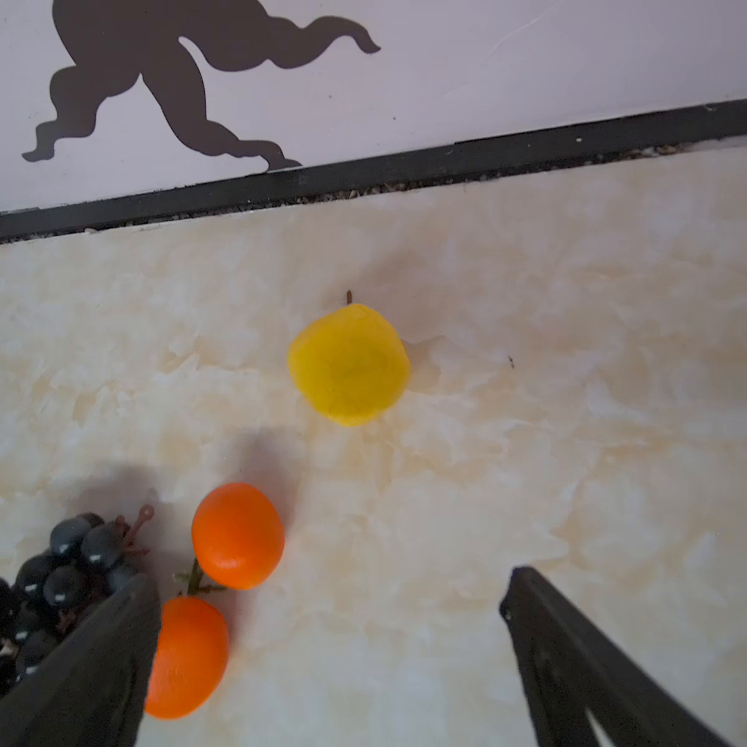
**Question:** What distance is the small yellow fruit from the camera at?
**Answer:** 0.179 meters

**Question:** check: width of the small yellow fruit < 0.11 meters?
**Answer:** yep

**Question:** To pick up one of the oranges, how wide is it across?
**Answer:** 0.043 meters

